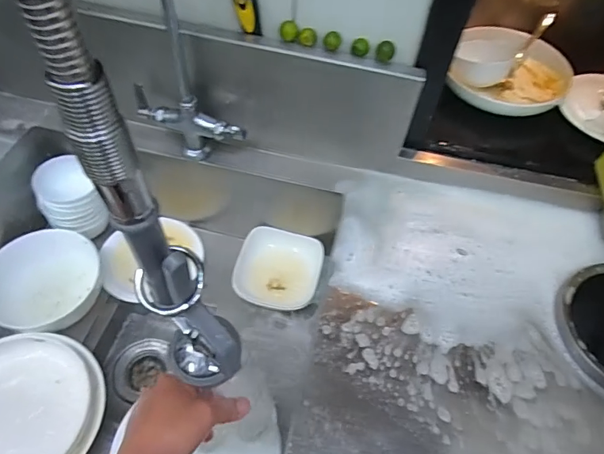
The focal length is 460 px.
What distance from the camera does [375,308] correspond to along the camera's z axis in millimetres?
636

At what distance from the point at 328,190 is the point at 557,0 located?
80.1 cm

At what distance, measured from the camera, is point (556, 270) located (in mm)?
673

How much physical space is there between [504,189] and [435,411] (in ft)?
1.257

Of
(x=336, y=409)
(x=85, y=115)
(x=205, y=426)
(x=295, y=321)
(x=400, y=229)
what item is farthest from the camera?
(x=295, y=321)

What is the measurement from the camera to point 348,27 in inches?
25.35

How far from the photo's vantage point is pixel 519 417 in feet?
1.850

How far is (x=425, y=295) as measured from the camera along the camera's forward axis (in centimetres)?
65.2

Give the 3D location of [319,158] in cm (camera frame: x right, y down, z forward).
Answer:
(3.1, -12.0, 79.7)

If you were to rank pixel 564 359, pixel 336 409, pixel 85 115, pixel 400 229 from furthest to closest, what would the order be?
pixel 400 229 > pixel 564 359 > pixel 336 409 > pixel 85 115

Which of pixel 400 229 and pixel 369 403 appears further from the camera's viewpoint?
pixel 400 229

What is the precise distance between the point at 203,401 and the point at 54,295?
488 mm

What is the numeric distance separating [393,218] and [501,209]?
0.179m

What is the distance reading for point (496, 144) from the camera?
772mm

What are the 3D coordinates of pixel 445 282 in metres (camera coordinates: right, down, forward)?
(0.209, 0.081, 0.666)

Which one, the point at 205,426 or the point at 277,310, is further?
the point at 277,310

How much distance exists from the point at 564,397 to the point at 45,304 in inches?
32.11

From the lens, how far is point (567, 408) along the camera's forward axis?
0.572 m

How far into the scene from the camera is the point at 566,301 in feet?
2.091

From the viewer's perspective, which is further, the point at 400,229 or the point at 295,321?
the point at 295,321

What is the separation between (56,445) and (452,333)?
0.600 m

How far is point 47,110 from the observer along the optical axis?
846mm

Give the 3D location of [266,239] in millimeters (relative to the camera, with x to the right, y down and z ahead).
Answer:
(-65, 24, 846)
